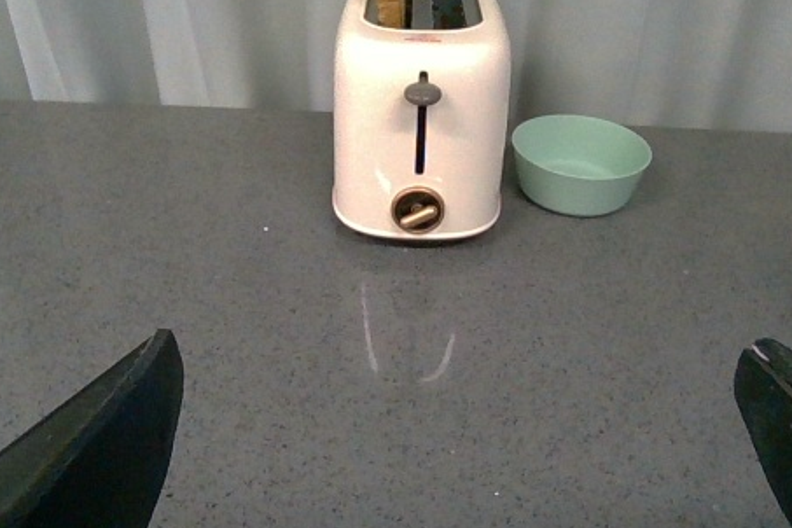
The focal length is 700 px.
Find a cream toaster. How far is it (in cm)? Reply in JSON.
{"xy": [420, 90], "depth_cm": 45.2}
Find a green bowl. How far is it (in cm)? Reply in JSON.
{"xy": [560, 151], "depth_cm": 67.2}
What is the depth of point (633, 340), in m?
0.465
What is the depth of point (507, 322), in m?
0.478
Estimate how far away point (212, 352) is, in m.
0.448
